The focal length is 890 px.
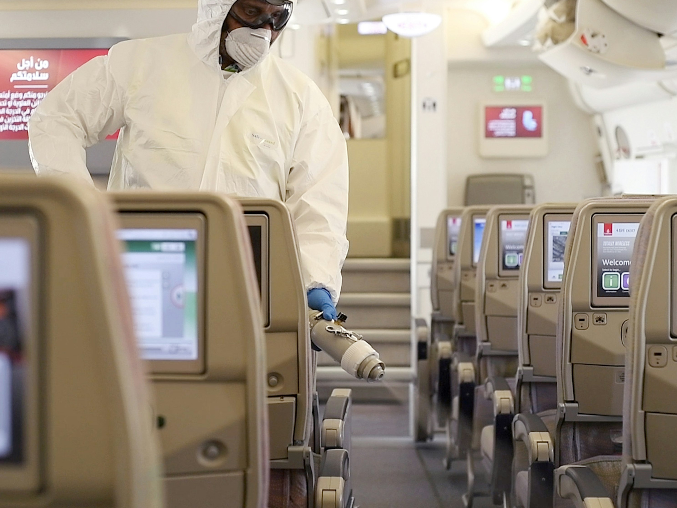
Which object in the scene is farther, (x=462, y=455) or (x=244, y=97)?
(x=462, y=455)

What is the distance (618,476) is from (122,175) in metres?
1.94

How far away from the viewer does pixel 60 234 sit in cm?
92

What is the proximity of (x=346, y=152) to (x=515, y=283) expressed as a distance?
6.10 ft

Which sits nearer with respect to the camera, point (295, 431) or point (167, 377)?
point (167, 377)

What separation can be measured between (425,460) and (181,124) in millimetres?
3656

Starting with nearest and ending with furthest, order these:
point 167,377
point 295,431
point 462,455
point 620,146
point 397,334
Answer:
point 167,377
point 295,431
point 462,455
point 397,334
point 620,146

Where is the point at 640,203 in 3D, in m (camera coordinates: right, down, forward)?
(0.97, -0.16, 2.83)

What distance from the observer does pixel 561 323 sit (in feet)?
9.47

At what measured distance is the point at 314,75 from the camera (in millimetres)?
8413

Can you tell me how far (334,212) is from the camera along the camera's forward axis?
2949 millimetres

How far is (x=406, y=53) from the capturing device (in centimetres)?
1091

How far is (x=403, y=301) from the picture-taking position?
8957mm

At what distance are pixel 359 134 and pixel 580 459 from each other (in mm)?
8335

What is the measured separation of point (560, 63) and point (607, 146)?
3.04 metres

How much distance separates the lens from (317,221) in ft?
9.57

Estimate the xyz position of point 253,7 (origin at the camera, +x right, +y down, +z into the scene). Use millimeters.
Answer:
(-284, -826, 2970)

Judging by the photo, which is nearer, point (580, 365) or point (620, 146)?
point (580, 365)

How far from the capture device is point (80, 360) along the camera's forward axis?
92cm

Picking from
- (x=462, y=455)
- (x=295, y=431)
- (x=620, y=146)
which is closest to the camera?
(x=295, y=431)

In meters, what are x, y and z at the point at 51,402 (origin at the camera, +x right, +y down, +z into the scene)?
(-0.30, 0.16, 0.93)

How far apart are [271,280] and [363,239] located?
8722 mm

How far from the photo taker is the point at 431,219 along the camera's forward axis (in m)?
8.87
